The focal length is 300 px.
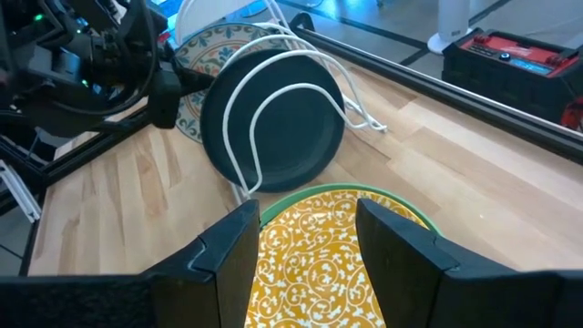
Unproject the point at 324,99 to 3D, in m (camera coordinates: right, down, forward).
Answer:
(0.045, -0.081, 0.391)

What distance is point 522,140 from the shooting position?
1.175 ft

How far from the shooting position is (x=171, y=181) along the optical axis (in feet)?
1.80

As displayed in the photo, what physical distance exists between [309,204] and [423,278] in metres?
0.30

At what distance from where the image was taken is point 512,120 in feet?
1.19

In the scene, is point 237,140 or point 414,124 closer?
point 237,140

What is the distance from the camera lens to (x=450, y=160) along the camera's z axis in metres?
0.38

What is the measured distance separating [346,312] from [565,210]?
23.9 cm

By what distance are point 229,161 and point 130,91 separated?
0.14 m

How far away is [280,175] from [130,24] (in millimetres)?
252

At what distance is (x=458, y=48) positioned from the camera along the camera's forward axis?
48.33 inches

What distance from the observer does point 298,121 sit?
0.40 m

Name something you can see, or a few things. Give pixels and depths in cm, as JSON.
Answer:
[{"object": "dark teal plate", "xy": [274, 128], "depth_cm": 39.2}]

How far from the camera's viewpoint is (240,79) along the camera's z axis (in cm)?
35.6

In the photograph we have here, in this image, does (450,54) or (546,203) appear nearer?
(546,203)

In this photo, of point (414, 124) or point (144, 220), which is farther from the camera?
point (144, 220)

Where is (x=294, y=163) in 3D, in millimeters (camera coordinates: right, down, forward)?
(6, 3, 421)

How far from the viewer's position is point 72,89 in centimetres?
26.7
